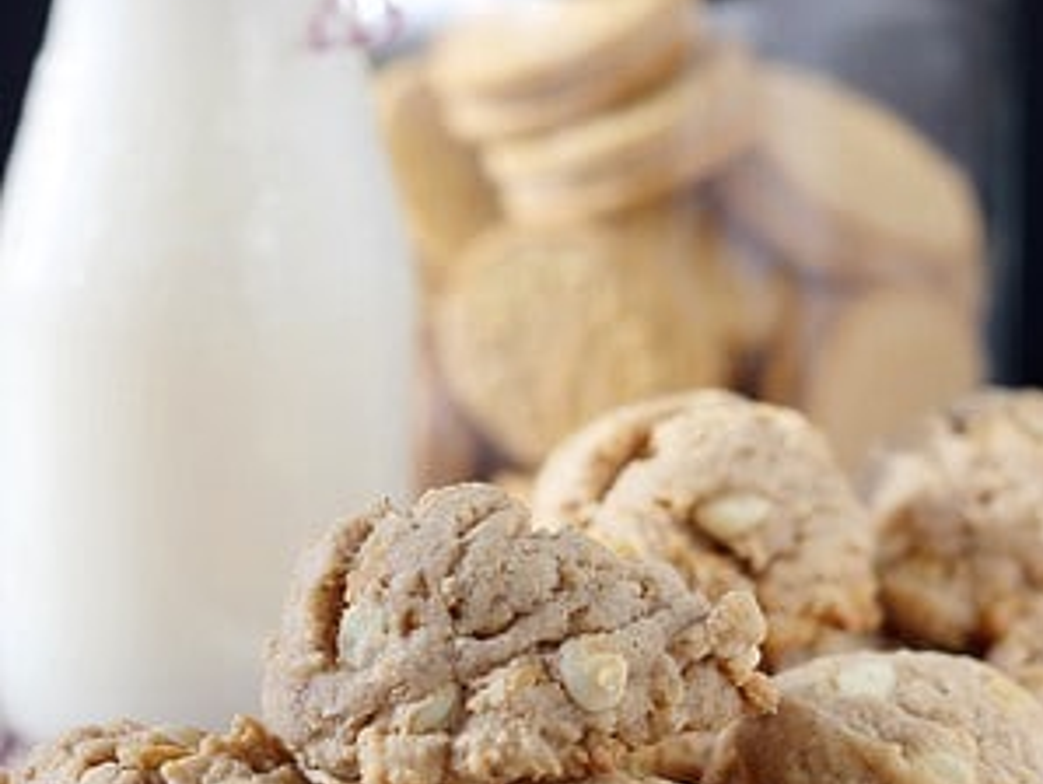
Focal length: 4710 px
Q1. If I drew a straight line from the glass jar at pixel column 708, row 96 to the cookie with white chocolate chip at pixel column 491, row 656, how long would it be?
A1. 215 mm

Q2. Distance, the point at column 922, row 166 to the point at column 764, row 509?
A2. 173 mm

Q3. What's the depth of the glass jar at pixel column 708, row 96 in this frame?
A3. 743 mm

